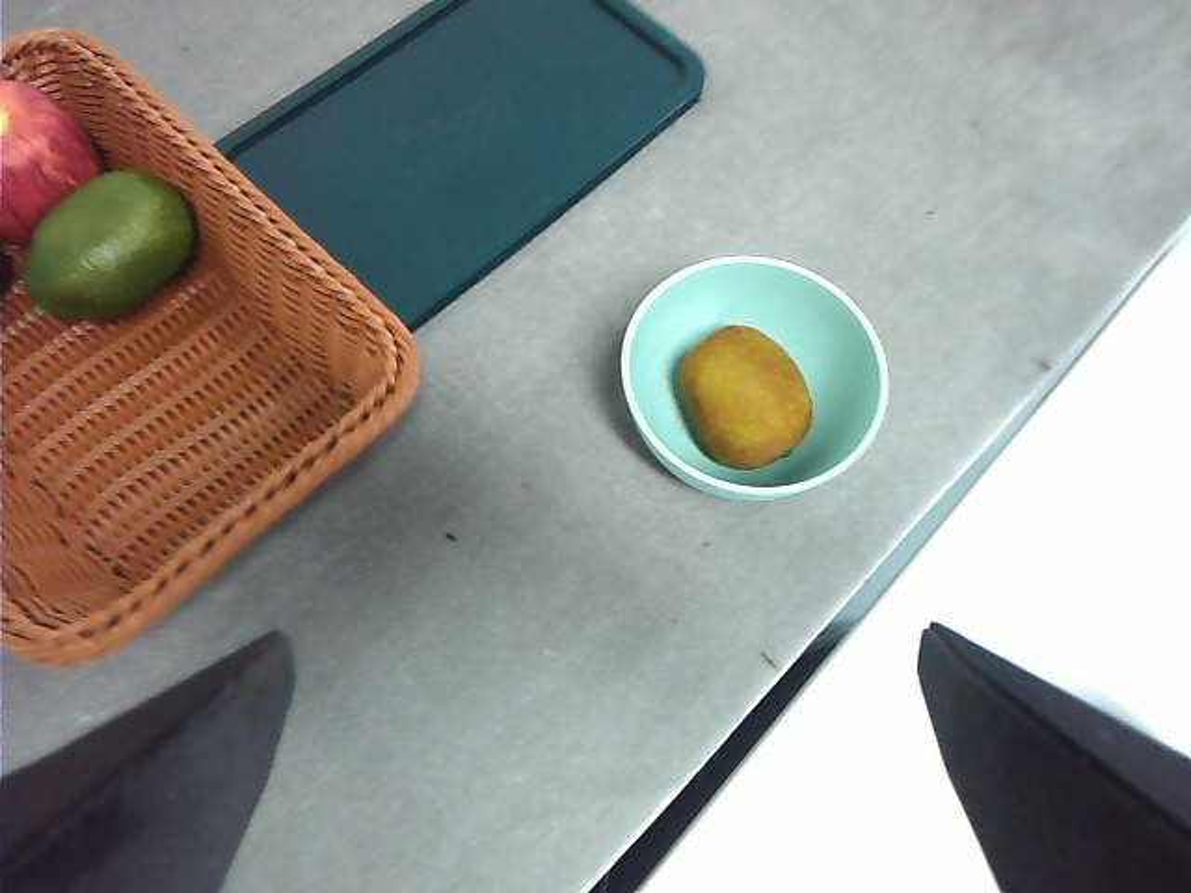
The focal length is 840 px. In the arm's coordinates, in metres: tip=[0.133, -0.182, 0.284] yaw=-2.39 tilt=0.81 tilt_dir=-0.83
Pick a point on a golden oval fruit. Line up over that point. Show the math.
Golden oval fruit: pixel (743, 395)
Going straight down, the gripper lands at: (605, 786)
Error right in the picture ≈ 0.063 m
Error up in the picture ≈ 0.164 m
Picture right, in the arm's axes = (cos(yaw), sin(yaw)) = (cos(-2.39), sin(-2.39)) = (-0.731, -0.683)
Picture up, in the arm's axes = (-sin(yaw), cos(yaw)) = (0.683, -0.731)
Move = error right × picture right + error up × picture up = 0.063 × (-0.731, -0.683) + 0.164 × (0.683, -0.731) = (0.066, -0.163) m
Goal = tip + move = (0.133, -0.182) + (0.066, -0.163) = (0.199, -0.345) m
Length of the move = √(0.066² + (-0.163)²) = 0.176 m
Lined up to begin with (within 0.02 m)? 0.176 ≥ 0.02, so no
